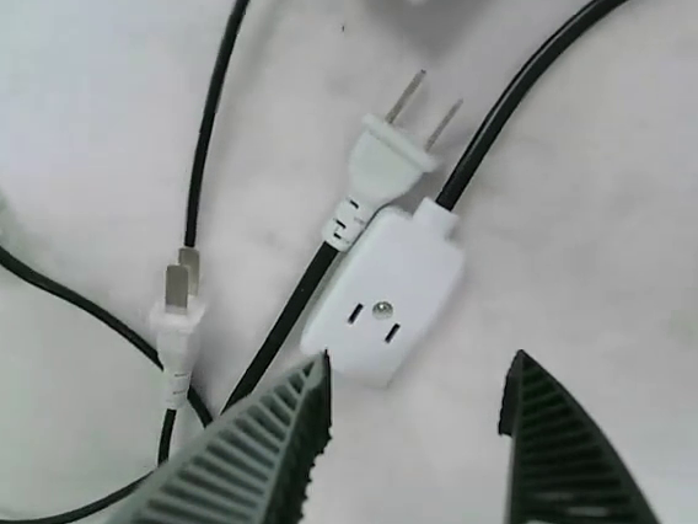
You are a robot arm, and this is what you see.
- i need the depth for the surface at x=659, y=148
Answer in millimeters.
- About 156 mm from the camera.
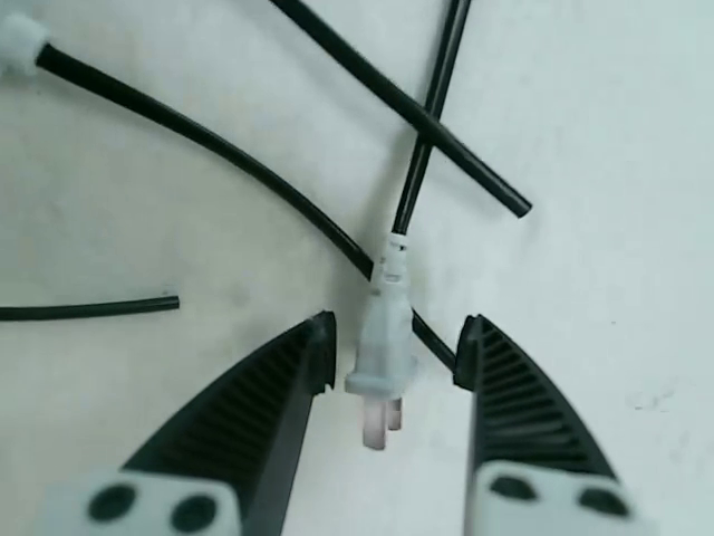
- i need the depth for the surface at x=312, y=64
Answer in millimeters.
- About 137 mm from the camera.
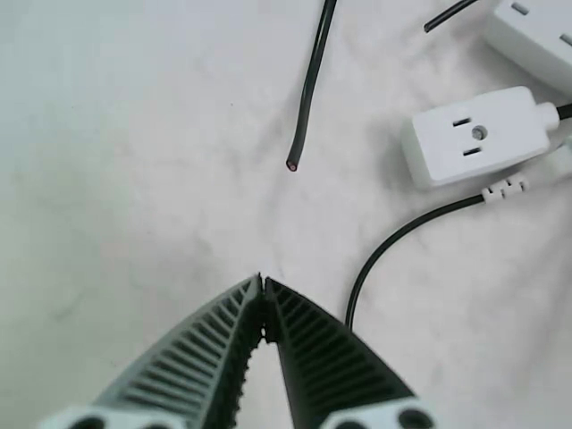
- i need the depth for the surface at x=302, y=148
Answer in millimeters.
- About 182 mm from the camera.
